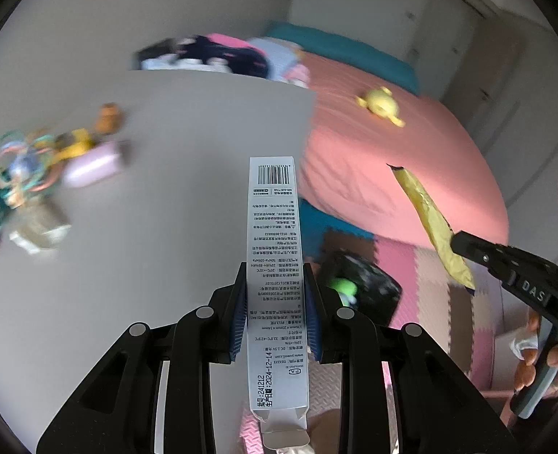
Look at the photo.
If I'm looking through this camera, how far away is the point at column 276, row 246?
Answer: 0.11 metres
Between the point at column 112, row 108 and the point at column 261, row 364, what's closest to the camera?
Answer: The point at column 261, row 364
Say how far the point at column 421, row 82 is from the point at column 112, row 108.
Answer: 3.91 metres
